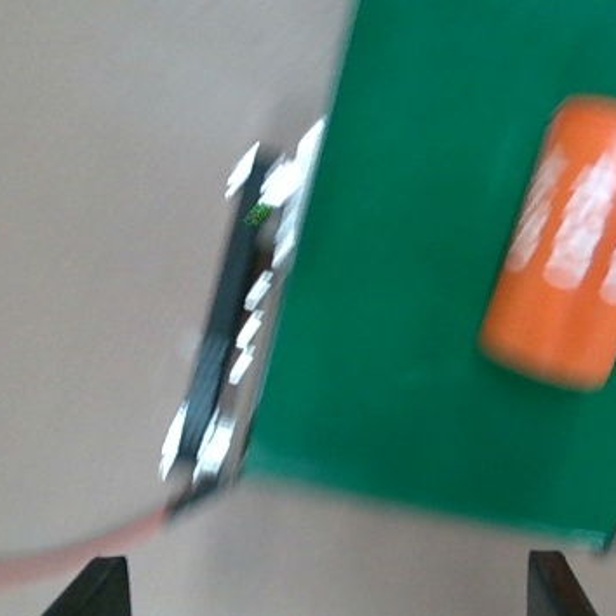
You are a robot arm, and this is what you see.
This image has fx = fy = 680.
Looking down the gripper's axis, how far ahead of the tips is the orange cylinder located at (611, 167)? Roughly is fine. 59 mm.
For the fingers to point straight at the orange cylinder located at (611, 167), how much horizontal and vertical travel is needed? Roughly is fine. Right by 85 mm and up by 104 mm.
